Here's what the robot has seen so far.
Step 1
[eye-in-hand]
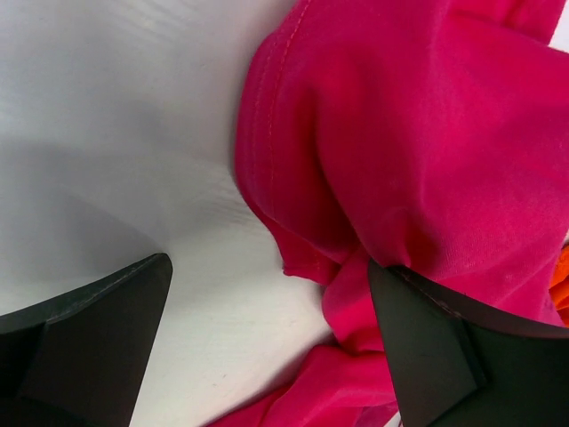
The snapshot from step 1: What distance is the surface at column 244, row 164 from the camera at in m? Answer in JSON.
{"answer_m": 0.134}
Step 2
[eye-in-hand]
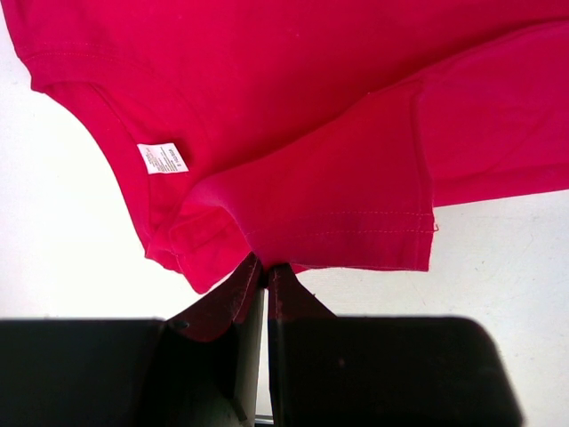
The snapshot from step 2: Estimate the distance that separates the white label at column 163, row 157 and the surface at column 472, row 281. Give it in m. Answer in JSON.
{"answer_m": 0.288}
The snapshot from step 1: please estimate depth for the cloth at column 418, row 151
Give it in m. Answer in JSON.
{"answer_m": 0.120}
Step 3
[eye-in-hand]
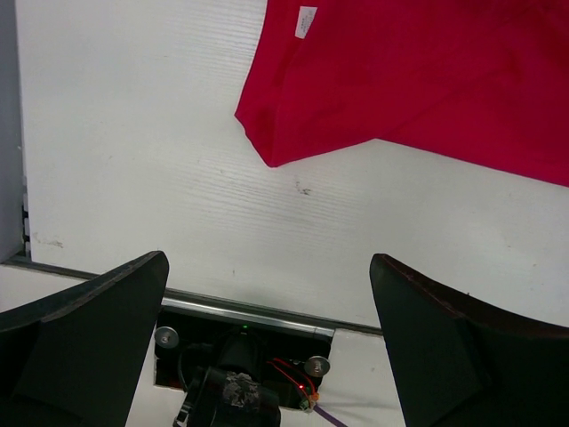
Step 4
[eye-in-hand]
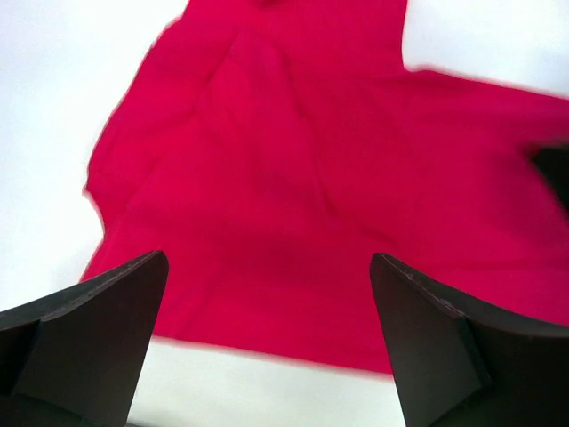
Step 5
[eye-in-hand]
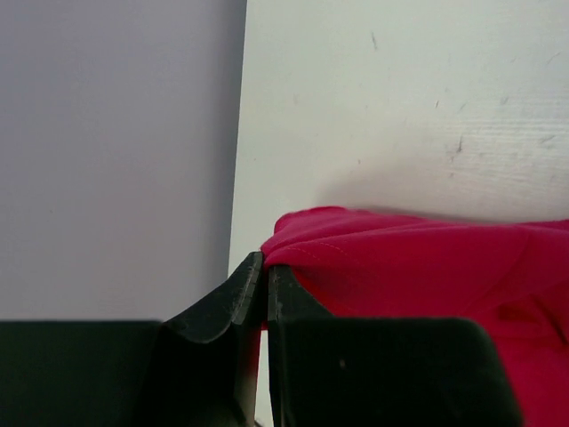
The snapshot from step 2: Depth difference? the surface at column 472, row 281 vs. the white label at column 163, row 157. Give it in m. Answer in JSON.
{"answer_m": 0.047}
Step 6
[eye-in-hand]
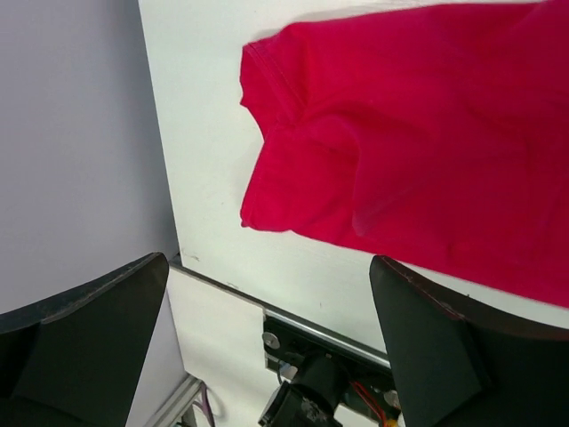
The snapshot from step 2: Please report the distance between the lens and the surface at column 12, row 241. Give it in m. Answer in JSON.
{"answer_m": 0.331}
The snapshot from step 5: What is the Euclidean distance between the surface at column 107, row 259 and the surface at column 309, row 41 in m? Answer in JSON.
{"answer_m": 0.352}
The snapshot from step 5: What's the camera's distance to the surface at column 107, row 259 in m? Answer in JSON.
{"answer_m": 0.427}
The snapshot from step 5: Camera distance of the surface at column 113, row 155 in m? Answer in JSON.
{"answer_m": 0.403}
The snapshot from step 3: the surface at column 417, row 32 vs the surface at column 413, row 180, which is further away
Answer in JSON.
{"answer": "surface at column 413, row 180"}
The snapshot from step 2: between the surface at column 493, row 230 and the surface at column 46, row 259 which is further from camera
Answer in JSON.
{"answer": "surface at column 46, row 259"}
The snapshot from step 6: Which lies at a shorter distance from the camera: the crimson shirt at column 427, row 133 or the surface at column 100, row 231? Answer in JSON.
{"answer": "crimson shirt at column 427, row 133"}
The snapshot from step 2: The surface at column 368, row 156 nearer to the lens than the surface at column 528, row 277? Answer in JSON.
{"answer": true}
